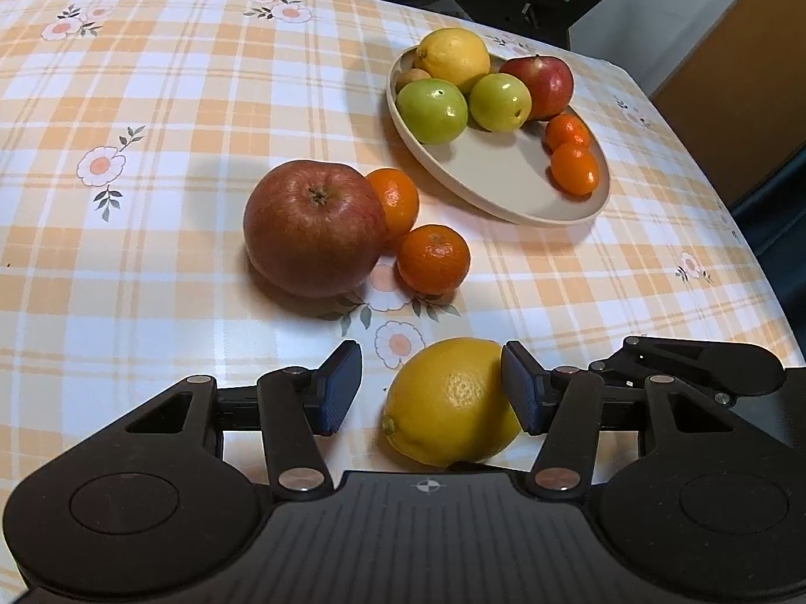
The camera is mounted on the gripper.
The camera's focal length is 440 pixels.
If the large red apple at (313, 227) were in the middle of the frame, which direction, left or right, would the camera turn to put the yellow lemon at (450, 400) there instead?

right

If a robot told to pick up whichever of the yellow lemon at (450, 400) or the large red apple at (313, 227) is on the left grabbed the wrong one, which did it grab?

the yellow lemon

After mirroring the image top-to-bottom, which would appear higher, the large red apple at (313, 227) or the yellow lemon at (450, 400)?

the yellow lemon

